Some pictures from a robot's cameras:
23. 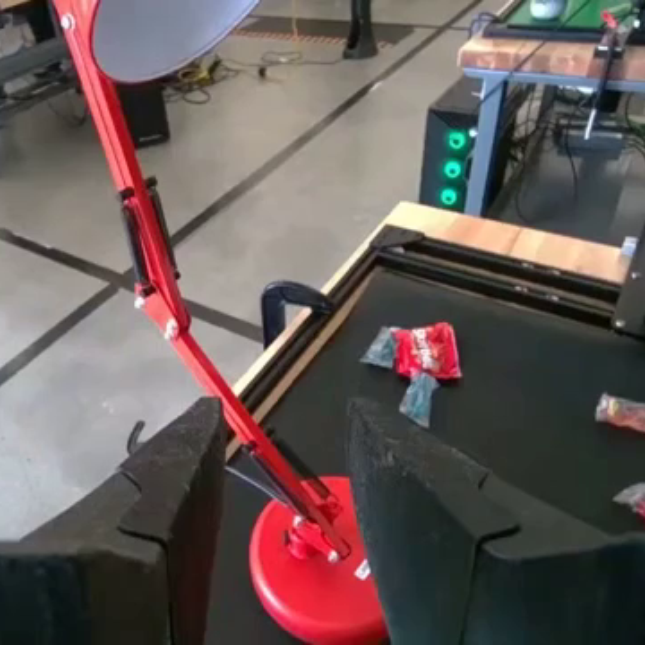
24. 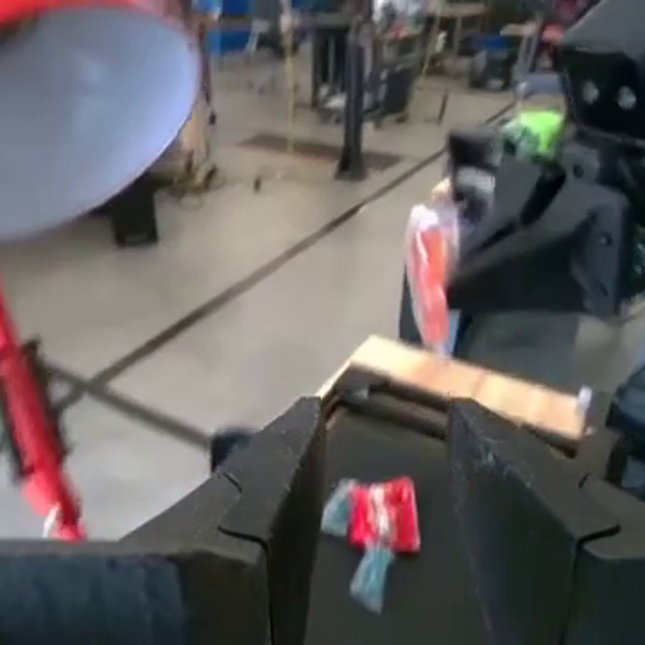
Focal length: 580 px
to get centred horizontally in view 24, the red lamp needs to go right.
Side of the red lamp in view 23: left.
